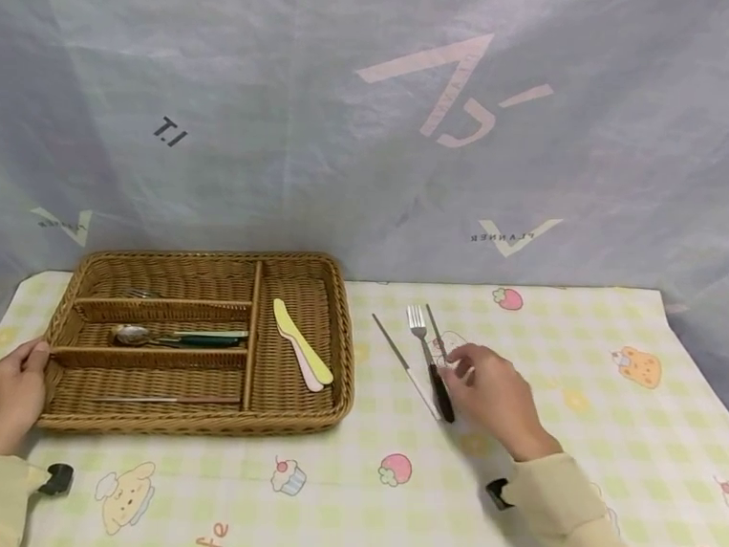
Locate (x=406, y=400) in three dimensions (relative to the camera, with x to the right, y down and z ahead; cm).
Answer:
(5.2, 18.2, 61.3)

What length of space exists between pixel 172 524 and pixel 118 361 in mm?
229

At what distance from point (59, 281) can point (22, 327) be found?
0.10 meters

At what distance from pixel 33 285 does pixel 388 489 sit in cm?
61.8

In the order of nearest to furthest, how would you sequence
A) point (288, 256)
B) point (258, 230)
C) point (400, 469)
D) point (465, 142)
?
point (465, 142), point (400, 469), point (258, 230), point (288, 256)

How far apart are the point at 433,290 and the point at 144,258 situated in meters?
0.46

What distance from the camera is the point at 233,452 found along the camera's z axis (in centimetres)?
53.7

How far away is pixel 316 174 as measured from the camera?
513mm

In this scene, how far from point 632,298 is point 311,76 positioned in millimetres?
646

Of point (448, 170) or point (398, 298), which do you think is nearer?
point (448, 170)

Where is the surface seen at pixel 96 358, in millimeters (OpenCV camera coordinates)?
(-355, 126, 563)

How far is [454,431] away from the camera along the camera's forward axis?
0.59 metres

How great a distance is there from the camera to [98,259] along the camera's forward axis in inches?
25.79

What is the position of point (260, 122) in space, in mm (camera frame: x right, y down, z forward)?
(-106, -172, 446)

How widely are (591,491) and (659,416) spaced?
25.7cm

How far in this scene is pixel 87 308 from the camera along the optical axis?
0.61 metres

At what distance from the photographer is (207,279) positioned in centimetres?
70.2

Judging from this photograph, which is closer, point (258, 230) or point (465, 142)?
point (465, 142)

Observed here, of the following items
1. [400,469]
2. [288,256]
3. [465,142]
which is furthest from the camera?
[288,256]

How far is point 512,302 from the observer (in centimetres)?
75.7

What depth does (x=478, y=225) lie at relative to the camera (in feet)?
2.14

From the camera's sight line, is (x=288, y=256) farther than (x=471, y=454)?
Yes

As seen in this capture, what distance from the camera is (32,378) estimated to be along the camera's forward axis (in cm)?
47.7
